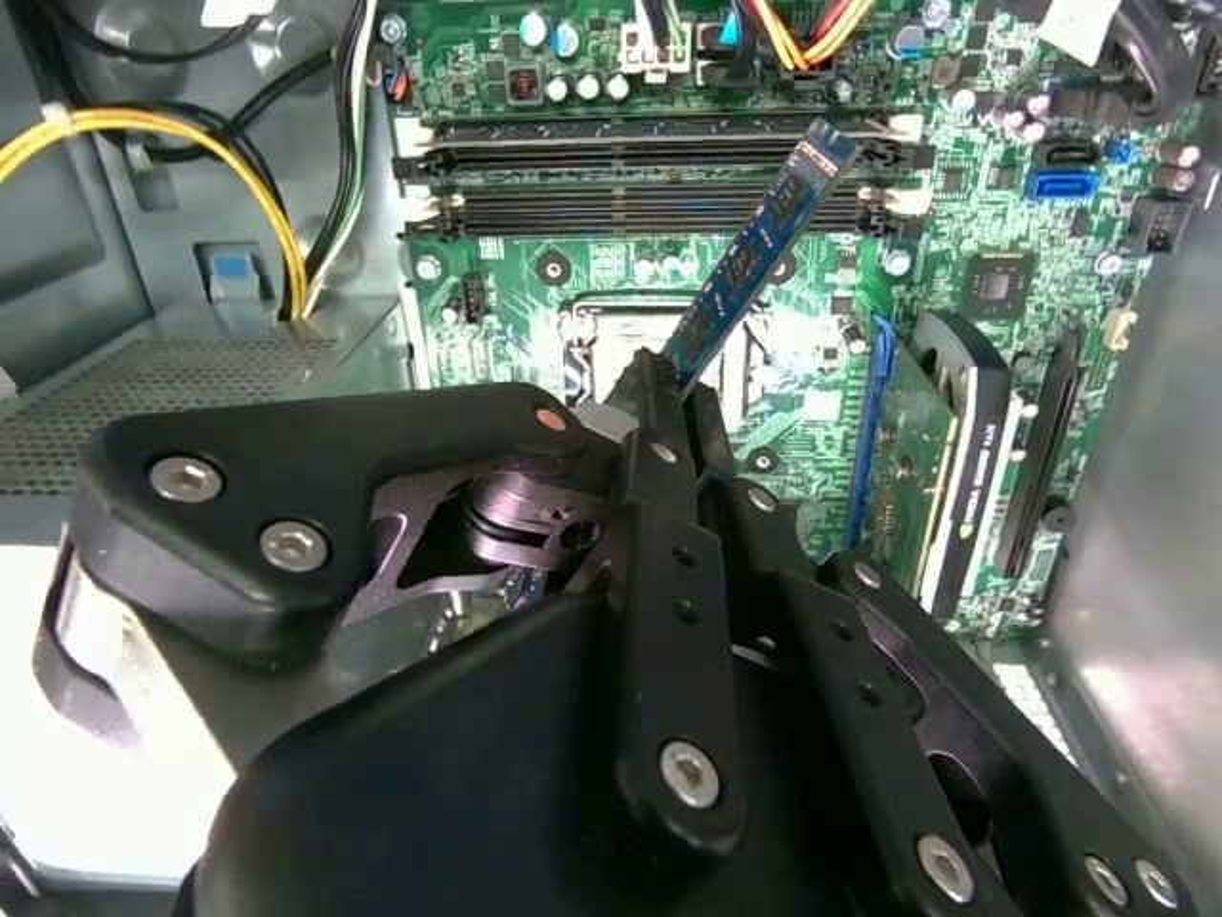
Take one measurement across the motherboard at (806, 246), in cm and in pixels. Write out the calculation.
Actual size ≈ 26.0 cm
Opposite edges: (385, 76), (1116, 372)
Size in the image = √((1116 − 385)² + (372 − 76)²) = 789 px
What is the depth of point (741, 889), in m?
0.07
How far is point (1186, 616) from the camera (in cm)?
23.6
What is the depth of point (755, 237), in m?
0.16
